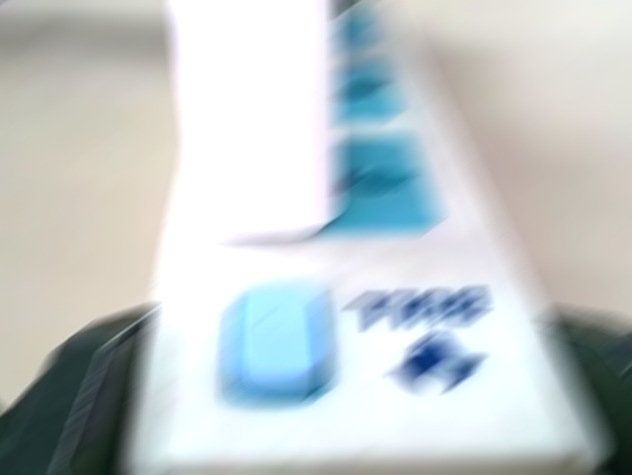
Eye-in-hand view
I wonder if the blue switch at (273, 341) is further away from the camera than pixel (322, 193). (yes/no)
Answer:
no
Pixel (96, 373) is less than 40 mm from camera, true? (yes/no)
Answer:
no
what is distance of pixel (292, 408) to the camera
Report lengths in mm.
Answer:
roughly 74 mm
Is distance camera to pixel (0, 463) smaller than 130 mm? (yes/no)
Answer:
yes
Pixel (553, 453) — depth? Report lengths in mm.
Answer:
roughly 68 mm
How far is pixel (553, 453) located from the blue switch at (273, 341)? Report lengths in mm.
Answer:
roughly 35 mm
